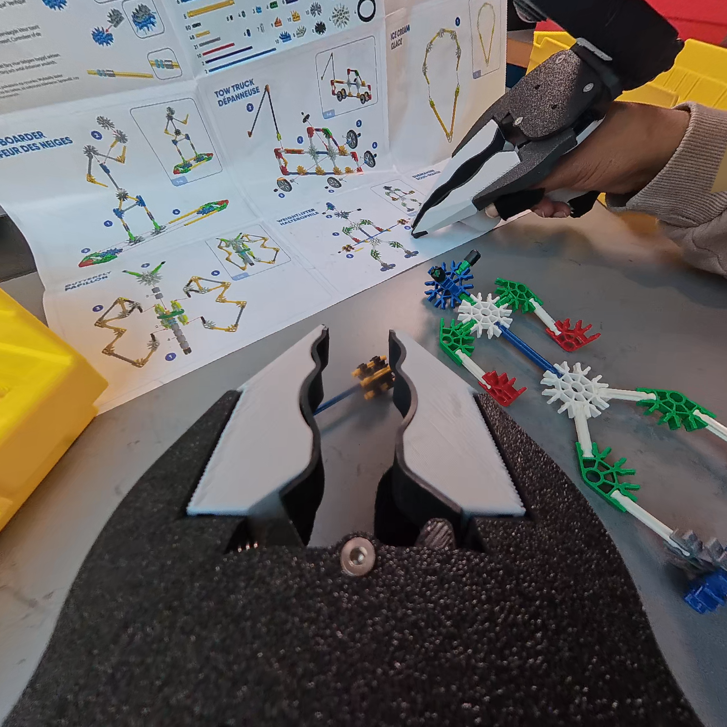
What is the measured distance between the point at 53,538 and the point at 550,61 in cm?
42.7

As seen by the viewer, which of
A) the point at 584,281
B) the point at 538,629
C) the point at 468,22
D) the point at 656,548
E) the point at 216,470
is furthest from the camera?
the point at 468,22

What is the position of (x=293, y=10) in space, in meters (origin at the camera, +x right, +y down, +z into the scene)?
(-0.058, -0.293, 0.254)

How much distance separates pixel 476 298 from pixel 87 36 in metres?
0.32

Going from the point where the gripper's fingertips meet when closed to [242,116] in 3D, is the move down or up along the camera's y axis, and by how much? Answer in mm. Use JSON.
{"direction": "up", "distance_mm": 218}

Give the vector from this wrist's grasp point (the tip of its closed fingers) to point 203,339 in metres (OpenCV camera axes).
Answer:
(-0.118, -0.003, 0.072)

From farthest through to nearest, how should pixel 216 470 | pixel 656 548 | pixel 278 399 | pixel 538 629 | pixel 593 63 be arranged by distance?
pixel 593 63
pixel 656 548
pixel 278 399
pixel 216 470
pixel 538 629

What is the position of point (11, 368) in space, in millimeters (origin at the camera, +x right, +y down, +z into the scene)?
(-192, 3, 167)

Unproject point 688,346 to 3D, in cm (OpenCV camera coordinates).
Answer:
(25.1, -1.3, 23.6)

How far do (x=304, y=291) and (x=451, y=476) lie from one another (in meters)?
0.22

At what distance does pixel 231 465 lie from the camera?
0.07 metres

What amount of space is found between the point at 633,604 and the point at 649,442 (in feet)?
0.64

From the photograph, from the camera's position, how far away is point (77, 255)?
0.875ft

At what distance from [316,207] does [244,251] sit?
0.10 metres

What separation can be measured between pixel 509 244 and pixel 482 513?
0.31m

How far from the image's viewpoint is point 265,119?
0.30 meters

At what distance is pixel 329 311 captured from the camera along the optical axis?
0.805 feet

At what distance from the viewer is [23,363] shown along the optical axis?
0.16 meters

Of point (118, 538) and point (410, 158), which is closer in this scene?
point (118, 538)

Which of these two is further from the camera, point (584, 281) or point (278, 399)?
point (584, 281)

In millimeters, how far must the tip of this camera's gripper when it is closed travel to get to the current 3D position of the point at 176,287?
191

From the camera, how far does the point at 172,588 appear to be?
51 millimetres

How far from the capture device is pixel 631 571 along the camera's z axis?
5.89 inches

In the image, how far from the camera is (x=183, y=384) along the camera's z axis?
20.2cm

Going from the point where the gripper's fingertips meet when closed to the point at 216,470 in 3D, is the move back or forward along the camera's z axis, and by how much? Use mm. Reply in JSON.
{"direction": "back", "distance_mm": 82}

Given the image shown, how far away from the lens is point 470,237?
312 mm

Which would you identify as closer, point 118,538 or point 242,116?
point 118,538
